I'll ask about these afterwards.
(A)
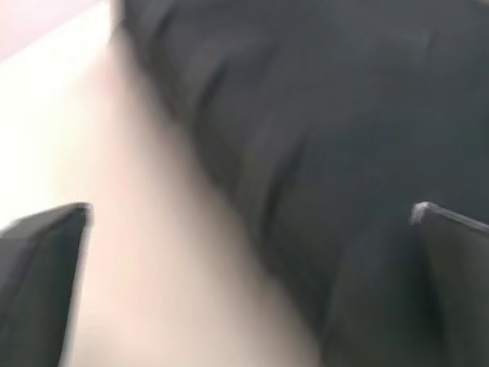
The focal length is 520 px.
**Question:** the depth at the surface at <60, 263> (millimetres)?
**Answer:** 86

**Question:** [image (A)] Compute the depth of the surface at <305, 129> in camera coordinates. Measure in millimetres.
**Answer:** 131

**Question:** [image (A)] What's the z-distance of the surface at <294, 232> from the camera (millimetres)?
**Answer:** 123

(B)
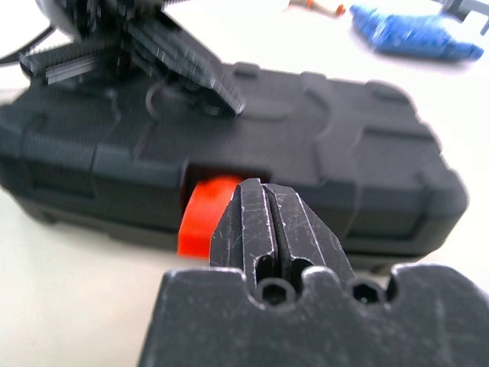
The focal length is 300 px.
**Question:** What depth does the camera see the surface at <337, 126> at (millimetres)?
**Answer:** 161

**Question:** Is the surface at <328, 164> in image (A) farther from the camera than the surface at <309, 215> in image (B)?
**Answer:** yes

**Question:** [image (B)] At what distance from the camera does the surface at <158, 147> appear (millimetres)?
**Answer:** 133

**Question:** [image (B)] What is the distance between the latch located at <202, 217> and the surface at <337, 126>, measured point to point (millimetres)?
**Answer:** 93

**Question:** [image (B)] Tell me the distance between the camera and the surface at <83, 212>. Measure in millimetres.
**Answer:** 141

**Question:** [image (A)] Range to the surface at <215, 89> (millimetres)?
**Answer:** 160

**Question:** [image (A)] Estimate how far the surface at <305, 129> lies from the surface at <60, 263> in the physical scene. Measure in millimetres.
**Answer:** 70

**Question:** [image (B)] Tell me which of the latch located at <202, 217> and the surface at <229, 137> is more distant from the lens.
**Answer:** surface at <229, 137>

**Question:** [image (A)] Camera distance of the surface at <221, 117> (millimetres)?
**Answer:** 155

